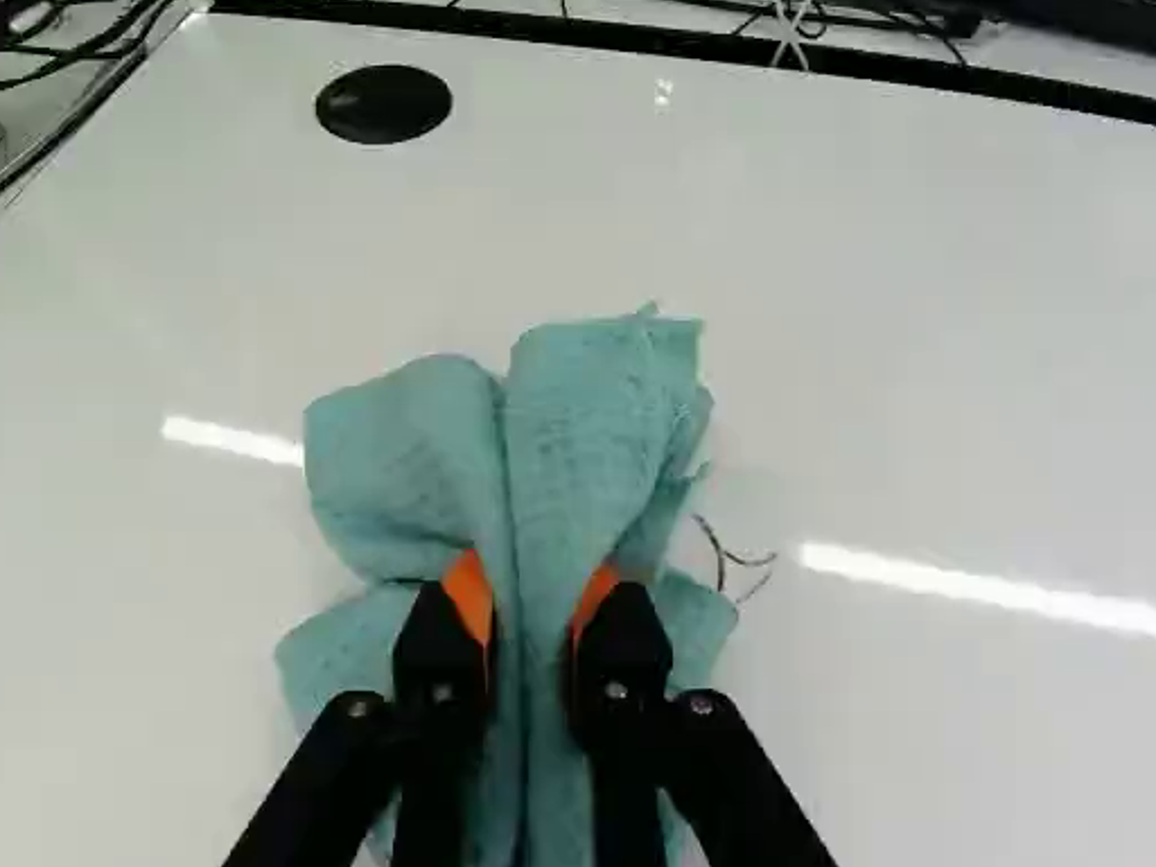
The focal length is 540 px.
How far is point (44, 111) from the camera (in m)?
0.399
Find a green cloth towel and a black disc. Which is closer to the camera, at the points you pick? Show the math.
Green cloth towel: pixel (547, 468), depth ≈ 15.5 cm
Black disc: pixel (391, 102), depth ≈ 34.3 cm
Compare the depths: 15.5 < 34.3
Closer: green cloth towel
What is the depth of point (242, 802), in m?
0.166
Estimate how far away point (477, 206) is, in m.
0.300
